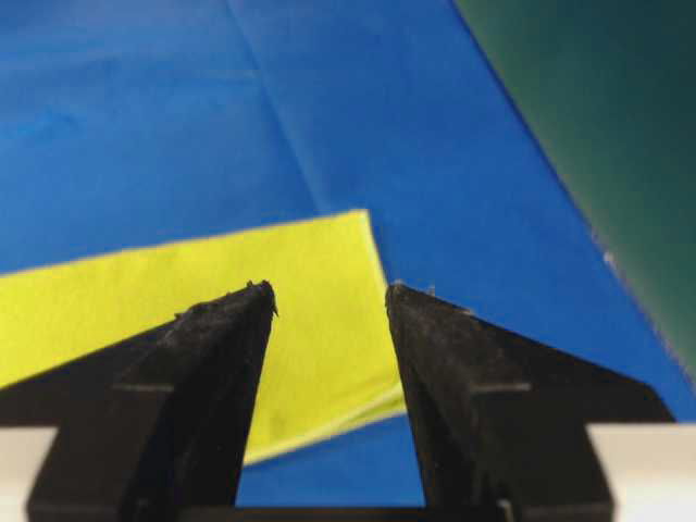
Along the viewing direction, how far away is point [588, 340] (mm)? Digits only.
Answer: 434
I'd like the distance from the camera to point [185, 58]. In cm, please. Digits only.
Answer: 54
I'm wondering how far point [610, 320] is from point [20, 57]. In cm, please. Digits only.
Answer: 46
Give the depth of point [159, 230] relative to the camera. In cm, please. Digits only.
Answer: 45
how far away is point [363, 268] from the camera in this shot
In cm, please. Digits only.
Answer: 44
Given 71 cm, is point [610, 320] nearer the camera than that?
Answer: yes
